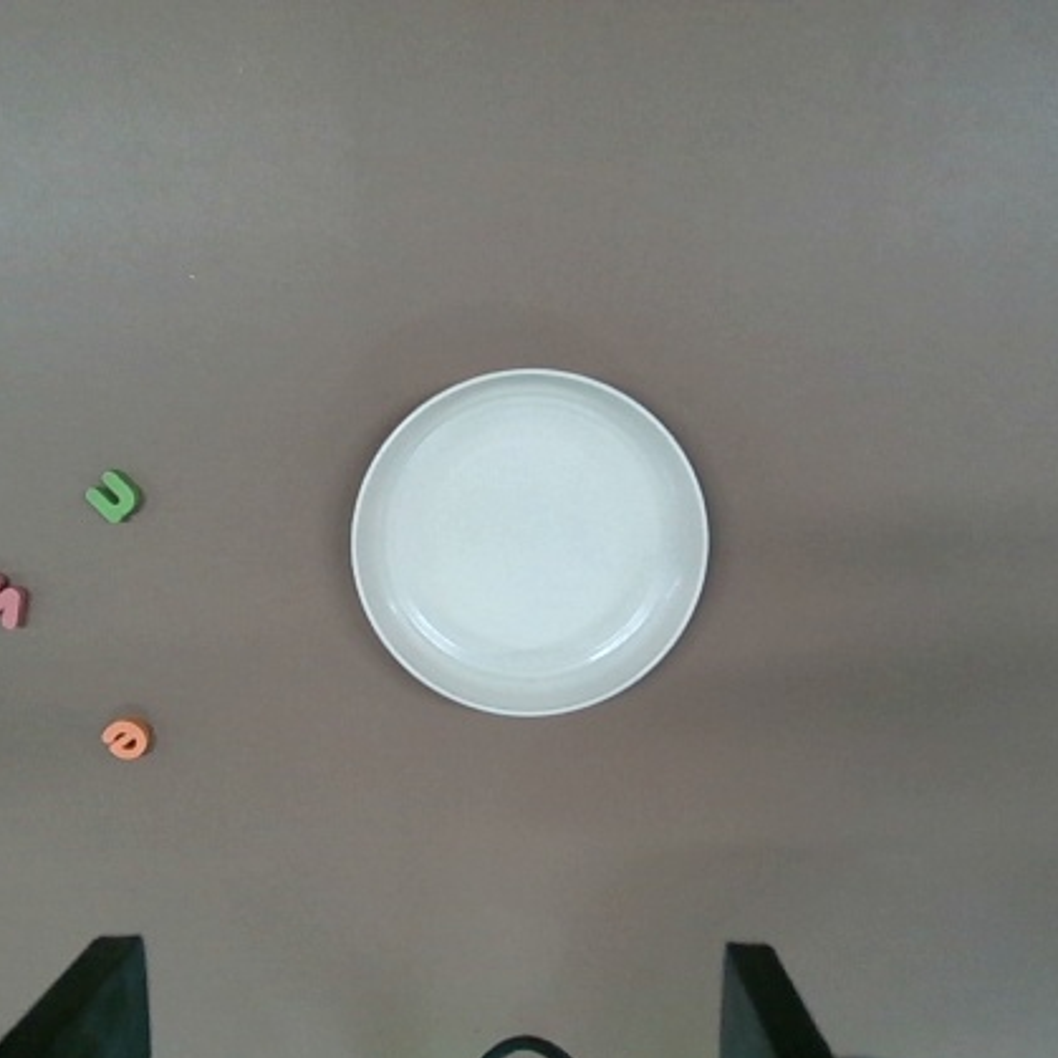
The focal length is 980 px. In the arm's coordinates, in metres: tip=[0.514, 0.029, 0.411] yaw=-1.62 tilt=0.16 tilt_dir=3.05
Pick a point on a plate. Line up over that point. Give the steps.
Plate: at (529, 529)
Going straight down, the gripper lands at: (486, 521)
Offset right in the picture ≈ 0.025 m
Offset up in the picture ≈ -0.005 m
Picture right, in the arm's axes = (cos(yaw), sin(yaw)) = (cos(-1.62), sin(-1.62)) = (-0.049, -0.999)
Picture up, in the arm's axes = (-sin(yaw), cos(yaw)) = (0.999, -0.049)
Move = offset right · picture right + offset up · picture up = 0.025 · (-0.049, -0.999) + (-0.005) · (0.999, -0.049) = (-0.006, -0.025) m
New position = tip + move = (0.514, 0.029) + (-0.006, -0.025) = (0.508, 0.004) m
Length of the move = √((-0.006)² + (-0.025)²) = 0.026 m
Lined up already (within 0.02 m)? 0.026 ≥ 0.02, so no
